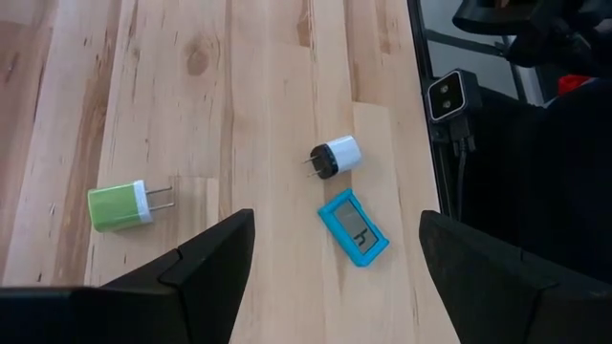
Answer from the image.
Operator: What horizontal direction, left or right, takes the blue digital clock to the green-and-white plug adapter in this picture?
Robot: Left
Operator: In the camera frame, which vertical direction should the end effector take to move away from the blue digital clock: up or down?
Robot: Up
